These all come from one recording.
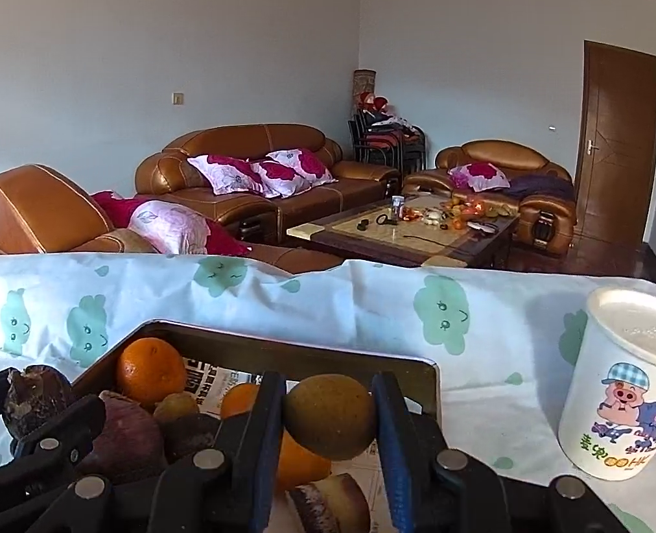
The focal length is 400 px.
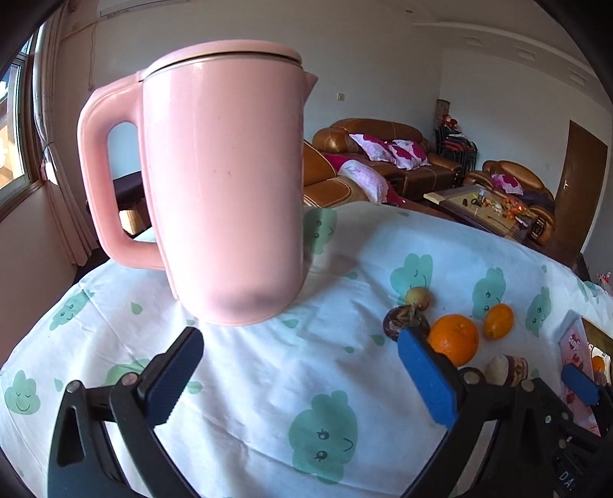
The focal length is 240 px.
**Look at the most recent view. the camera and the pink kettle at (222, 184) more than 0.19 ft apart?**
yes

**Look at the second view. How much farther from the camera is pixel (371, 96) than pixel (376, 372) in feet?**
7.2

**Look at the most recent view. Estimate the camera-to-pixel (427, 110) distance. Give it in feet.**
9.8

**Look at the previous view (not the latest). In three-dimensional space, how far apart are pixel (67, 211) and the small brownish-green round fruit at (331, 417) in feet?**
4.2

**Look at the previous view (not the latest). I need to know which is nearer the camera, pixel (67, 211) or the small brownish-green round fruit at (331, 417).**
small brownish-green round fruit at (331, 417)

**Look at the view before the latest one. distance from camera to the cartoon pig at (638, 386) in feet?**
0.5

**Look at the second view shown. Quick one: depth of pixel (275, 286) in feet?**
0.6

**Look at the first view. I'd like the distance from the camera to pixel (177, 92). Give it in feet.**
8.5

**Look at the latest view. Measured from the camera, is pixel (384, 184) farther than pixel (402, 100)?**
no

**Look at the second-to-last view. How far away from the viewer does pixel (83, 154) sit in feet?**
6.9

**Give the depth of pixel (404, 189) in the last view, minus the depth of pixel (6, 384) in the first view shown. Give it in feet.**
6.0

